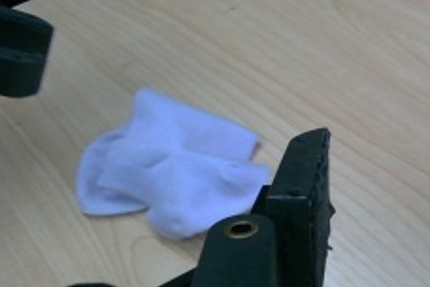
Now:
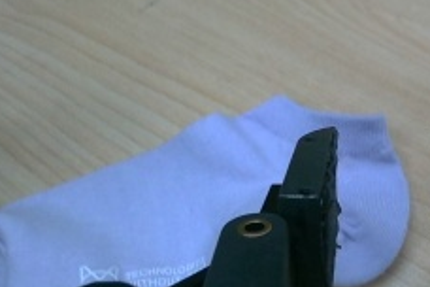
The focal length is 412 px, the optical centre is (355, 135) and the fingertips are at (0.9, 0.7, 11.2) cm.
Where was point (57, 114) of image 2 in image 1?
[167, 77]
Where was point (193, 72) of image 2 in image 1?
[259, 60]
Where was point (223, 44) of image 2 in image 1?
[281, 42]
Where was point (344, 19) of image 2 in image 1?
[369, 34]
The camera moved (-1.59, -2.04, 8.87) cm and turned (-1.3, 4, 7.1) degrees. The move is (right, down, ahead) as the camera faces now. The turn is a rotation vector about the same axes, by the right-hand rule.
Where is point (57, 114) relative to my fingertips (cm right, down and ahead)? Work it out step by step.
Same point in image 1: (167, 77)
Lens distortion: small
With the camera's turn undone = (167, 77) rotated by (1.3, -4, -7.1) degrees = (124, 92)
Shift in x = 124 - 57 = 67 px
Pixels from centre = 124 - 355 = -231 px
Depth = (focal length × move right - pixels from centre × move ahead) / shift = (412 × (-1.59) - (-231) × 8.87) / 67 = (-655.08 - (-2048.97)) / 67 = 1393.89 / 67 = 20.8 cm
Right of the camera ≈ -15.2 cm
Down from the camera ≈ -1.1 cm
Offset = (right, down, depth) - fingertips = (-15.2, -1.1, 20.8) - (0.9, 0.7, 11.2) = (-16.1, -1.8, 9.6) cm
Would closing now pinch that exact spot? no
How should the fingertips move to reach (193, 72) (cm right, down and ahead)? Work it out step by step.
Same point in image 1: (259, 60)
Lens distortion: small
With the camera's turn undone = (259, 60) rotated by (1.3, -4, -7.1) degrees = (218, 63)
Shift in x = 218 - 193 = 25 px
Pixels from centre = 218 - 355 = -137 px
Depth = (focal length × move right - pixels from centre × move ahead) / shift = (412 × (-1.59) - (-137) × 8.87) / 25 = (-655.08 - (-1215.19)) / 25 = 560.11 / 25 = 22.4 cm
Right of the camera = (x - centre x) × depth / focal length = (193 - 355) × 22.4 / 412 = -8.8 cm
Down from the camera = (y - centre y) × depth / focal length = (72 - 135) × 22.4 / 412 = -3.4 cm
Offset = (right, down, depth) - fingertips = (-8.8, -3.4, 22.4) - (0.9, 0.7, 11.2) = (-9.7, -4.1, 11.2) cm
Would closing now pinch that exact spot? no
